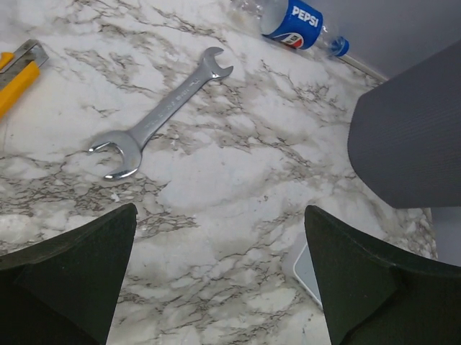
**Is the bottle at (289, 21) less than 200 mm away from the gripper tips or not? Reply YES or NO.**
NO

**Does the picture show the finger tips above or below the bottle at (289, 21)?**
below

